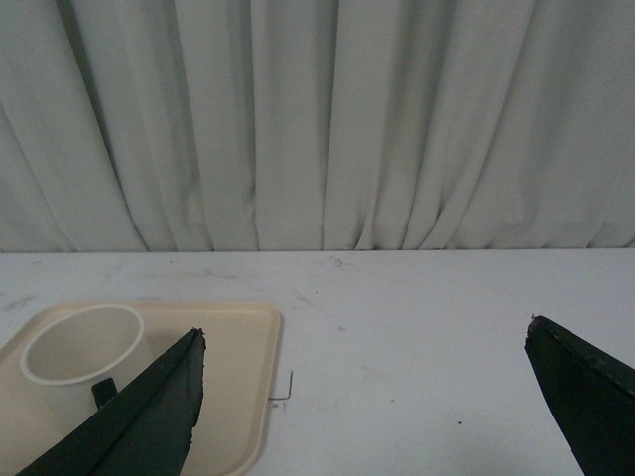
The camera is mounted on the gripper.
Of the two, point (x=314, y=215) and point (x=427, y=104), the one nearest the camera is point (x=427, y=104).
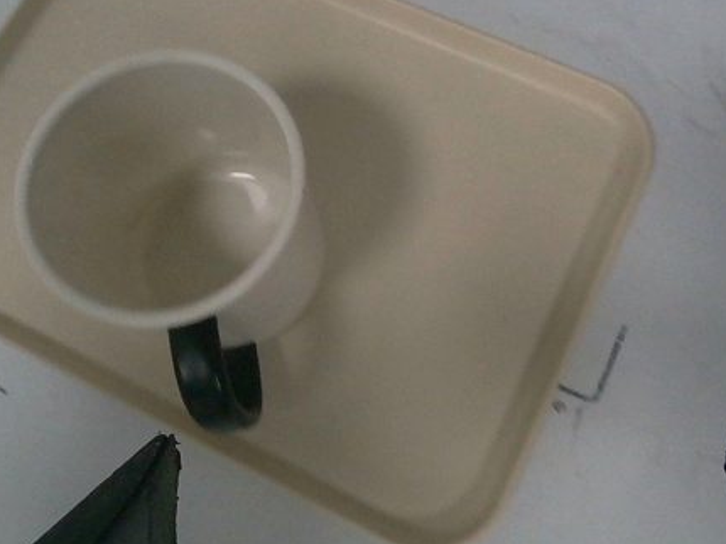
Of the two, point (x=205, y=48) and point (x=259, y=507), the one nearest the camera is point (x=259, y=507).
